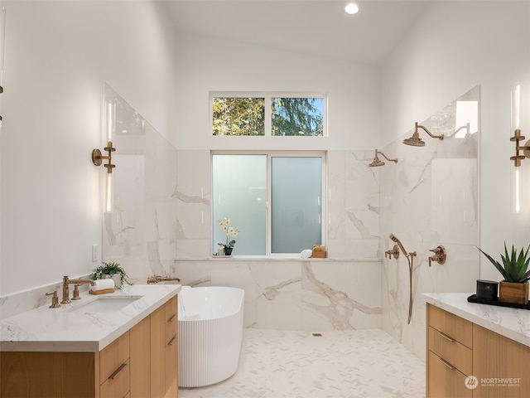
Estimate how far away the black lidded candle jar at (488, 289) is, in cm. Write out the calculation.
Opposite edges: (476, 289), (498, 289)
Actual span: about 11.0 cm
Span in the image = 498 - 476 = 22 px
Focal length: about 370 px
Distance from the camera = focal length * actual span / span in the image = 370 * 11.0 / 22 = 185.0 cm
